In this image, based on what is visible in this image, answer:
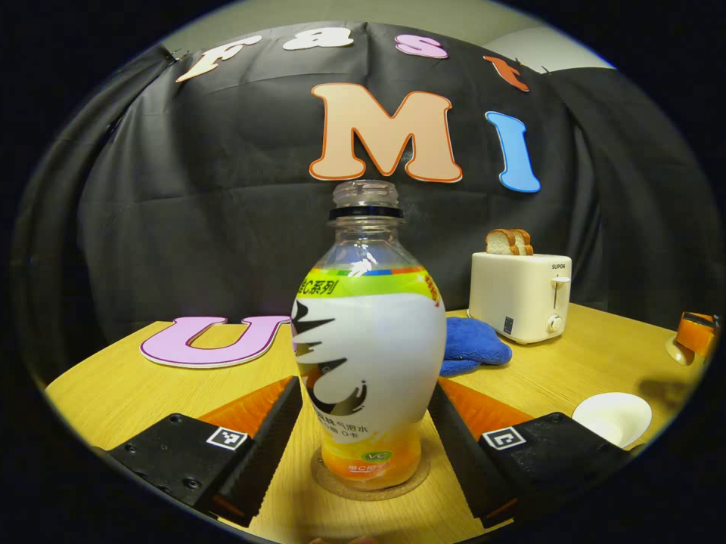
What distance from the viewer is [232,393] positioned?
0.23 m

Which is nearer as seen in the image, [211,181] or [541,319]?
[541,319]

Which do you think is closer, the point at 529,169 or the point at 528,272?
the point at 528,272

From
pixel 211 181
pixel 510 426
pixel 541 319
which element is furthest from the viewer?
pixel 211 181

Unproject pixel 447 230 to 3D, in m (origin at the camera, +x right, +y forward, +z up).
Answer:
(0.205, 0.556, 0.117)

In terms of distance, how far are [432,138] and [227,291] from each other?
0.65m

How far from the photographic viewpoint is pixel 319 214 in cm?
50.6

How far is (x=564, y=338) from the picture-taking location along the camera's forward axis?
0.31m

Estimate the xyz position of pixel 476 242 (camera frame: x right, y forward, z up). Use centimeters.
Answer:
(29.3, 57.2, 8.9)

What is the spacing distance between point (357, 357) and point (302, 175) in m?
0.51

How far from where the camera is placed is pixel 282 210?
49.2 centimetres

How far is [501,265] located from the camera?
0.36 metres

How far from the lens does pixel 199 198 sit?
449 mm

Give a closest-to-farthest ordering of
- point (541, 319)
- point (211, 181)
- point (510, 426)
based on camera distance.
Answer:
point (510, 426), point (541, 319), point (211, 181)

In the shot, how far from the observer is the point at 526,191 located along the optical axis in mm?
564

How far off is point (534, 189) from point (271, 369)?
82.9 centimetres

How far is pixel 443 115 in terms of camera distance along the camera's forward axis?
49.1 centimetres

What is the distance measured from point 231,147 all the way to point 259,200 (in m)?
0.18

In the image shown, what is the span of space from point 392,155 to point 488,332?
462 mm

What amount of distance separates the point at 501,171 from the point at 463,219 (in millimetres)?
218

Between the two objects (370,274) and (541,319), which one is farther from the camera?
(541,319)

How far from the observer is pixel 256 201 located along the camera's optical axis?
0.48 m

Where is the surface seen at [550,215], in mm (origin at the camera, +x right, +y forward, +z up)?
(580, 566, 203)
